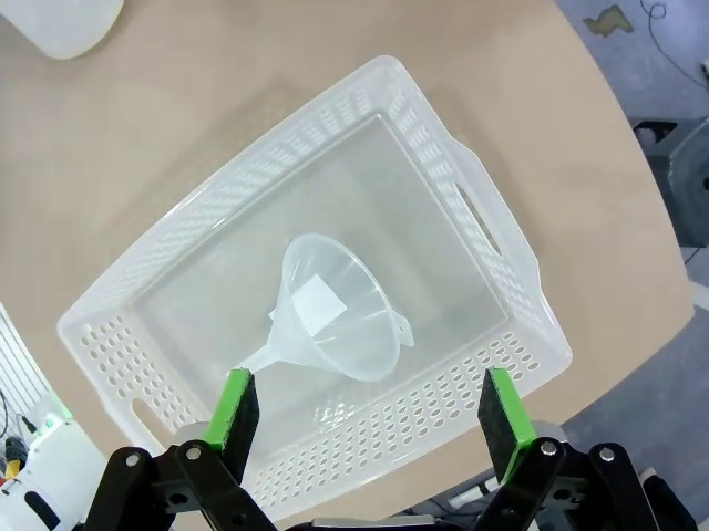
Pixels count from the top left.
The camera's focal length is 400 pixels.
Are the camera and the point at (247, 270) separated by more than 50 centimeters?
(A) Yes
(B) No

(B)

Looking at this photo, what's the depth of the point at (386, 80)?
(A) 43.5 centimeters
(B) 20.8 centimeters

(B)

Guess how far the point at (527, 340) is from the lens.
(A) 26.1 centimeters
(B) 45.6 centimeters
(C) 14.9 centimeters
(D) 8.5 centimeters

(A)

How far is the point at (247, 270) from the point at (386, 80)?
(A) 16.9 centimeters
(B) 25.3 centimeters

(A)

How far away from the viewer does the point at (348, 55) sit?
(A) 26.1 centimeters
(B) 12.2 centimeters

(A)

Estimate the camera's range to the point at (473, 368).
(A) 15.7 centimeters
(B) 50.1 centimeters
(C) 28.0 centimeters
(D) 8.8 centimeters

(C)

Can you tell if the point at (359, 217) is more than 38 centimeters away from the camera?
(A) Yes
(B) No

(B)

